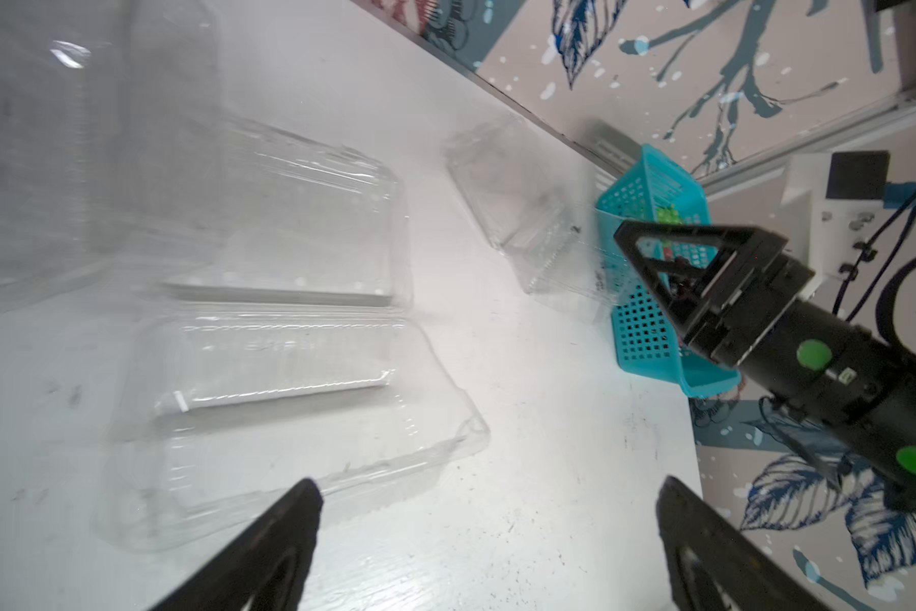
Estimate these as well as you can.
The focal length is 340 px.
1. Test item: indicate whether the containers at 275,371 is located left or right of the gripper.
left
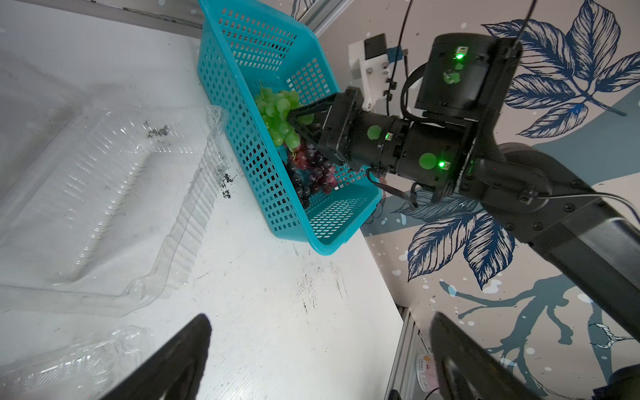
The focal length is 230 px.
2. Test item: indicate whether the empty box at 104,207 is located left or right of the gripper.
left
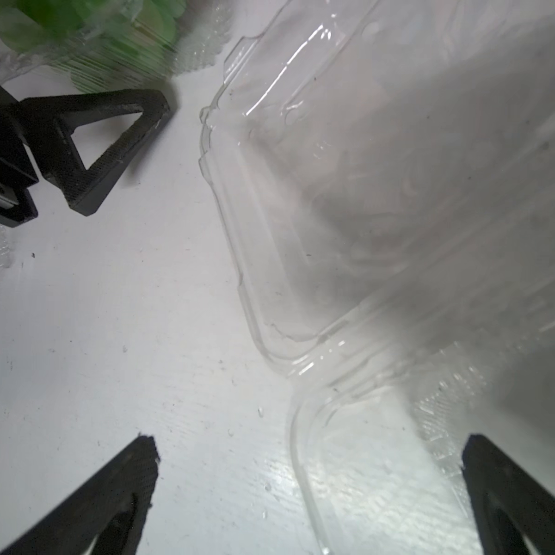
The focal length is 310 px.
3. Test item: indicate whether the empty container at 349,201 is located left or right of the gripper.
right
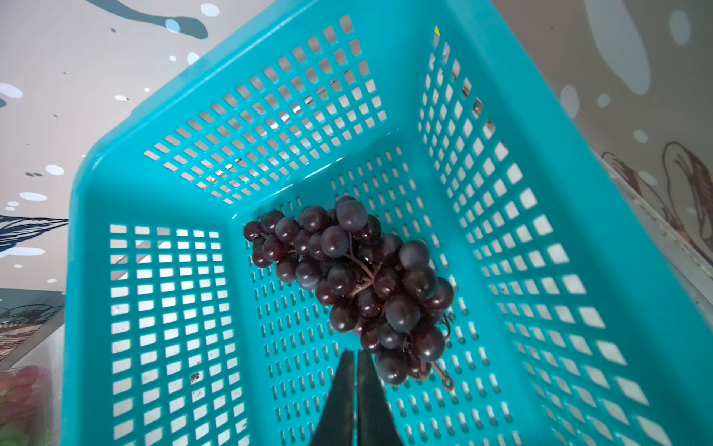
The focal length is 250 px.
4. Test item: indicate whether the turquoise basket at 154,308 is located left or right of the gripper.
left
